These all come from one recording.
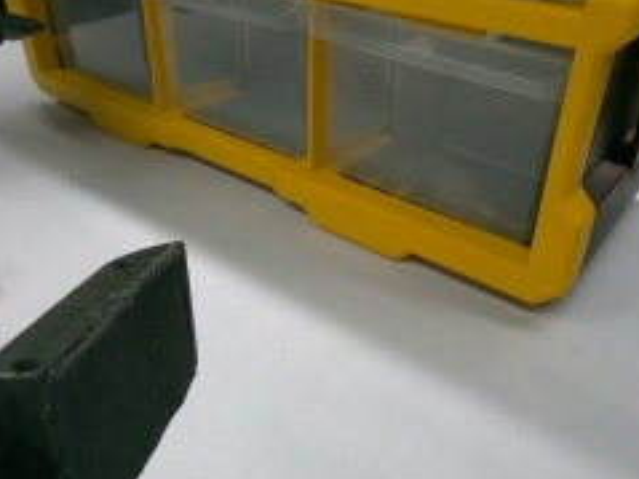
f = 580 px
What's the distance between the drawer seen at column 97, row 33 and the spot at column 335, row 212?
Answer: around 21.2cm
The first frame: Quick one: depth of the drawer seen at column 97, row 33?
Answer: around 38.1cm
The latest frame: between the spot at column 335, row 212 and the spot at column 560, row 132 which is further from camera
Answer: the spot at column 335, row 212
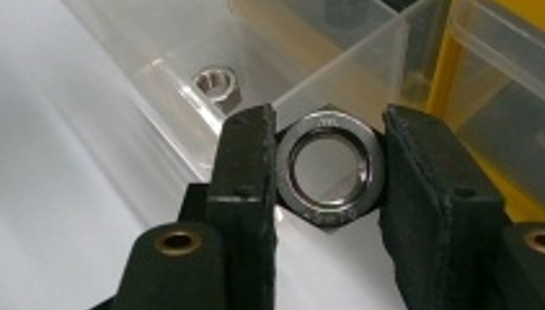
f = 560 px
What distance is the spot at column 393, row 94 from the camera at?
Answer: around 21.0cm
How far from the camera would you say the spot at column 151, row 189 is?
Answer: around 26.8cm
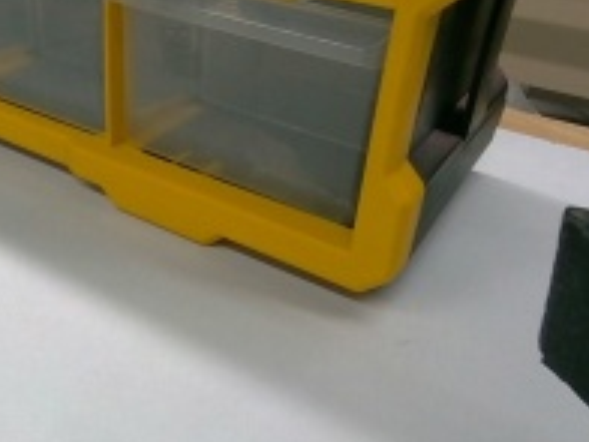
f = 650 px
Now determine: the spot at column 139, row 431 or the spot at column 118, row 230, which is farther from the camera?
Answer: the spot at column 118, row 230
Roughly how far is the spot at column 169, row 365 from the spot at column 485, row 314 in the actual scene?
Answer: around 12.1cm
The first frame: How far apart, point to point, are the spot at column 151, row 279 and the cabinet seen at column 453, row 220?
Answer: around 18.7cm
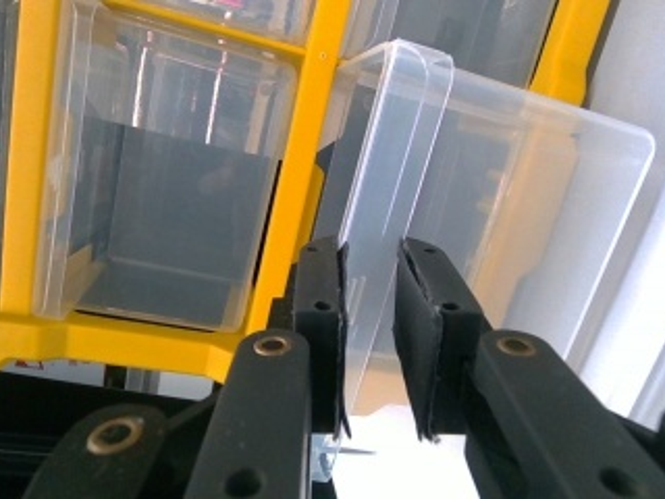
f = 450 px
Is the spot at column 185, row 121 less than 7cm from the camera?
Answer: no
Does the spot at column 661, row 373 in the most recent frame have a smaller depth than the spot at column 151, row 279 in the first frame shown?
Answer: no
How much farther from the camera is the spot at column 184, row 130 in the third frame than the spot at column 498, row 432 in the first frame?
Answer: 8.7cm
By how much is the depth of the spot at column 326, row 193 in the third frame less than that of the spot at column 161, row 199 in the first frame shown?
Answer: 6.9cm
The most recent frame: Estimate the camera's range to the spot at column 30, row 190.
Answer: around 15.3cm
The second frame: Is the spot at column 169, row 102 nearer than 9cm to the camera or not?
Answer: no
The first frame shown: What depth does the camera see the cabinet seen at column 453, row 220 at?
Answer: around 25.1cm
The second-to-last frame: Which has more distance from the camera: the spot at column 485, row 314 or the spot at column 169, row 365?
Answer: the spot at column 485, row 314
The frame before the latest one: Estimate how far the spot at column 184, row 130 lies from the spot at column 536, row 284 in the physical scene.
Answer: around 15.6cm
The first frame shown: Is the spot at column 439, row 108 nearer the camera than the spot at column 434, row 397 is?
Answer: no
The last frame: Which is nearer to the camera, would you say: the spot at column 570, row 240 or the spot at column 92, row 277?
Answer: the spot at column 570, row 240
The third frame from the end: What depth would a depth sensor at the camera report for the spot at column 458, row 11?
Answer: around 17.8cm
